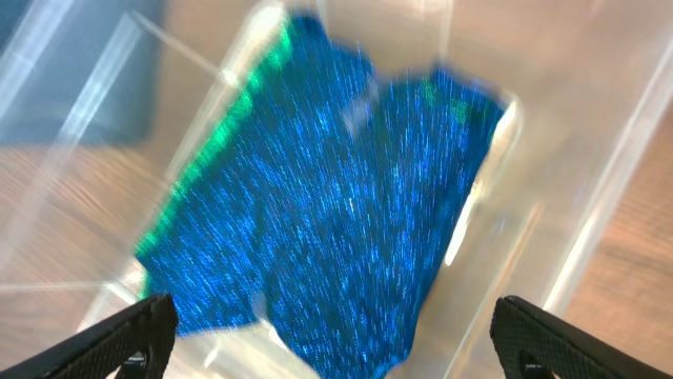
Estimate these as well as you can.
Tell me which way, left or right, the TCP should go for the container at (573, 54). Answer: right
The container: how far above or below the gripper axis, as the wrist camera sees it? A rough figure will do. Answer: 58 mm up
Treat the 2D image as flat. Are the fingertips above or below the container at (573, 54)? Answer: below
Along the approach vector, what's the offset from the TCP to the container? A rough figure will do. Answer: 197 mm
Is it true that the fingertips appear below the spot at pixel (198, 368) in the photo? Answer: no
